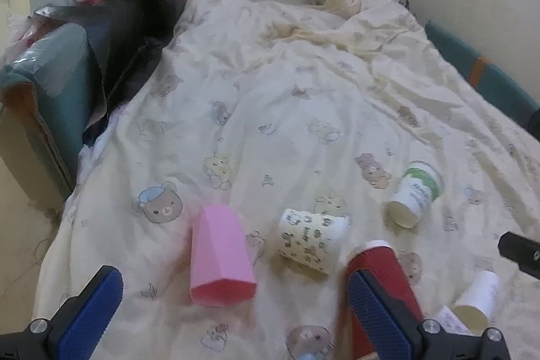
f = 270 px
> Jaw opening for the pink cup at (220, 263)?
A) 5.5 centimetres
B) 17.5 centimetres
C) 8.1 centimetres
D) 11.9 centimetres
A
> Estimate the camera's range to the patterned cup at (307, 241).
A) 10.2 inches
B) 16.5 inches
A
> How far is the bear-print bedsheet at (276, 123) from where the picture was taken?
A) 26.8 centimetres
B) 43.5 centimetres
B
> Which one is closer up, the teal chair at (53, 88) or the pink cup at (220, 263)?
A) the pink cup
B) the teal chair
A
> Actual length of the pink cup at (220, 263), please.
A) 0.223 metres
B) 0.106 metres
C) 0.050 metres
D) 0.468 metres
B
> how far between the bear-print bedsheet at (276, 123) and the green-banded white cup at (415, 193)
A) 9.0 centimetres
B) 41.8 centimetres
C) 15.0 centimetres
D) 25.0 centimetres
D
